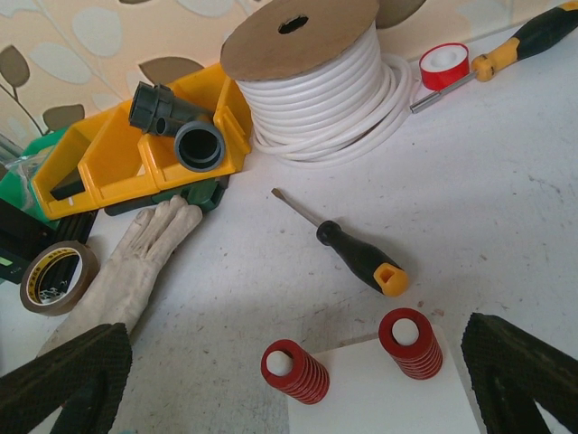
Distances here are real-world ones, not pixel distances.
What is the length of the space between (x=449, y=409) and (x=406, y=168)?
0.212 m

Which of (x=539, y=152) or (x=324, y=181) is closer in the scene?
(x=539, y=152)

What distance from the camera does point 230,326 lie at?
0.330 meters

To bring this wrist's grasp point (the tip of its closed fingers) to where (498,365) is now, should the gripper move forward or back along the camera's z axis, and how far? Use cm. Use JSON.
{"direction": "back", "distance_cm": 1.7}

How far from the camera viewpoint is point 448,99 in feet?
1.237

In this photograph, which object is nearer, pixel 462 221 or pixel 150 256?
pixel 462 221

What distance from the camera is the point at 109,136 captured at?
538mm

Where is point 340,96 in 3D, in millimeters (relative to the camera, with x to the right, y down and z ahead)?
(54, -117, 344)

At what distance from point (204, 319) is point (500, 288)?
0.261m

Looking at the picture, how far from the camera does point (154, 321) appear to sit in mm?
376

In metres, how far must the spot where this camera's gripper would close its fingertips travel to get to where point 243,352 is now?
0.235

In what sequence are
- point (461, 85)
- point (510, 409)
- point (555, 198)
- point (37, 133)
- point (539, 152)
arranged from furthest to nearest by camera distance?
point (37, 133) > point (461, 85) > point (539, 152) > point (555, 198) > point (510, 409)

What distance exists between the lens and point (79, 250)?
46.5 cm

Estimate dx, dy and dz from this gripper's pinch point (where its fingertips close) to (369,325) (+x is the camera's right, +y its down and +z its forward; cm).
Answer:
(6.5, 5.4, 18.0)

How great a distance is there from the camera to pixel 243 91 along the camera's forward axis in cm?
37.9

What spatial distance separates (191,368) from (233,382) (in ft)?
0.165

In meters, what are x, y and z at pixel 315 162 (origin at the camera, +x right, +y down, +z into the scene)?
(0.033, -0.060, 0.400)

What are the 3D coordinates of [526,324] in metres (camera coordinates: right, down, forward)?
(0.160, 0.072, 0.231)

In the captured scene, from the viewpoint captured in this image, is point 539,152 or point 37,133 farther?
point 37,133

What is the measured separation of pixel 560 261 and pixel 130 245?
1.434ft

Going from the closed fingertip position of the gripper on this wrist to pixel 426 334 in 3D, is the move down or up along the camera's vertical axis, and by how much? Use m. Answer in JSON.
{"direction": "down", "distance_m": 0.032}

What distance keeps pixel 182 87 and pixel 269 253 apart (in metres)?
0.315

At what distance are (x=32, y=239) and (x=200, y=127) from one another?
353mm

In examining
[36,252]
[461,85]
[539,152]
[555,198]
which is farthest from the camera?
[36,252]

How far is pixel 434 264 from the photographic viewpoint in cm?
28.1

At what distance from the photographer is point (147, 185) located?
0.471 meters

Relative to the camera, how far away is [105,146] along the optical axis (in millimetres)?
527
